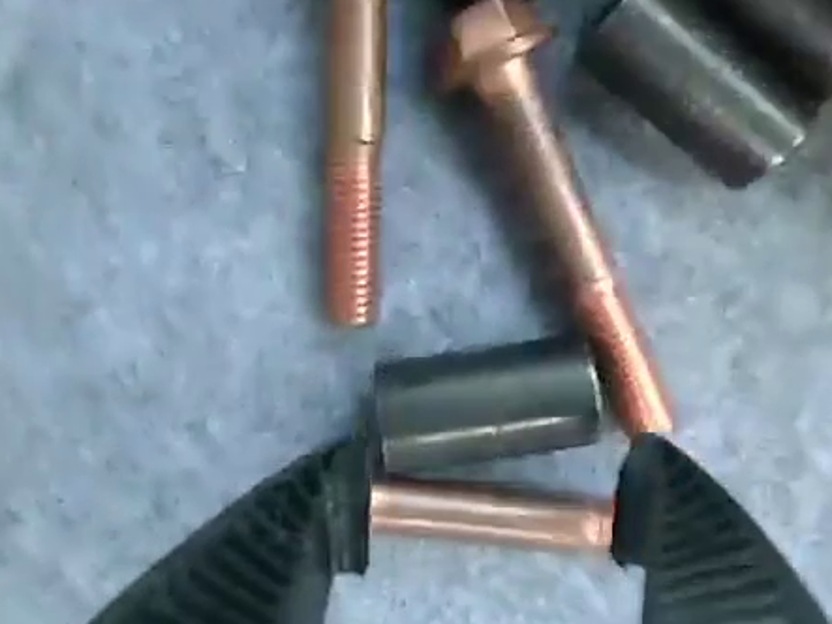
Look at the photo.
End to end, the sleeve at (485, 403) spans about 3.5 centimetres.
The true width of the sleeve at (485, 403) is 1.7 centimetres.
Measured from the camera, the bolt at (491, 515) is 13.8 centimetres away.
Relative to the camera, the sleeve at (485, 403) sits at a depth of 13.1 centimetres.
